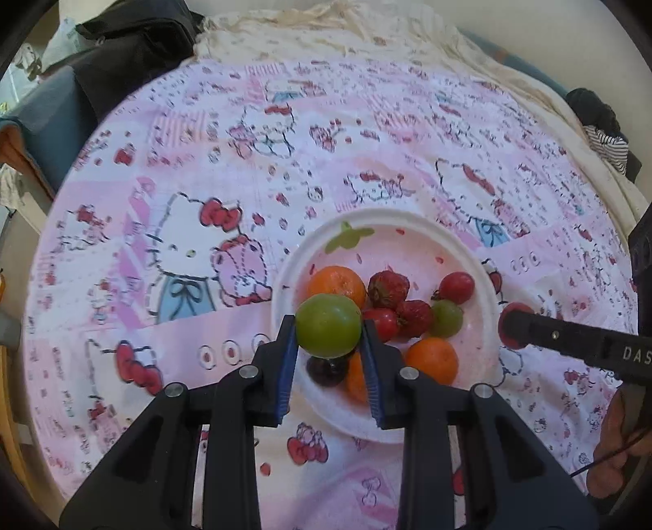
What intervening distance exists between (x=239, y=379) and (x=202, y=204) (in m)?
0.200

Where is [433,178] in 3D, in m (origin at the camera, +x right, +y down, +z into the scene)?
(0.132, -0.104, 0.282)

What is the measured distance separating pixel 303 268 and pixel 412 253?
4.21 inches

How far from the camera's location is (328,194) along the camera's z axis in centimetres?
25.0

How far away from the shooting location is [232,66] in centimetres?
45.4

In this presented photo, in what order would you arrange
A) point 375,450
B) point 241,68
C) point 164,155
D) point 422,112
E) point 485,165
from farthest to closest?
point 241,68
point 422,112
point 485,165
point 164,155
point 375,450

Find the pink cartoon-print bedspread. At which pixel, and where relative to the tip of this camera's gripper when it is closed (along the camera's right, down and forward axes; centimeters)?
[183,171], offset (-16.0, -13.5, 10.2)

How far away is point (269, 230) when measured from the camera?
0.215 metres

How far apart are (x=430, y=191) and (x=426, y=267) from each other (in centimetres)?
9.1

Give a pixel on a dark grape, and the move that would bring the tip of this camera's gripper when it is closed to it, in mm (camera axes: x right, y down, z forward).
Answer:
[326,370], offset (-1, 39, 30)

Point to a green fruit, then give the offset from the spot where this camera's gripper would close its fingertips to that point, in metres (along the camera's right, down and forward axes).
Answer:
(328, 325), offset (0.000, -0.008, -0.025)

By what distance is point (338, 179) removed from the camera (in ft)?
0.871

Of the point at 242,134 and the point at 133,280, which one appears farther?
the point at 242,134

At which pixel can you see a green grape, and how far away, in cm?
(447,318), 18.7 cm

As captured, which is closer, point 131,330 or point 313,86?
point 131,330

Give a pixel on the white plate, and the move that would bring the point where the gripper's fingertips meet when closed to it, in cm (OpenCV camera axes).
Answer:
(487,285), offset (15.1, -1.2, 7.2)

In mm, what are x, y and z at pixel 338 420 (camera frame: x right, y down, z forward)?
(7, 103, 140)

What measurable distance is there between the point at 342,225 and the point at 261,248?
0.238ft

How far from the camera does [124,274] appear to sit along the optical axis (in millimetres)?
160

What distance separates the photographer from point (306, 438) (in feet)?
0.454

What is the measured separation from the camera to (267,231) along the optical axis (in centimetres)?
21.4

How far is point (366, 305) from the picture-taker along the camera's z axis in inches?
7.52
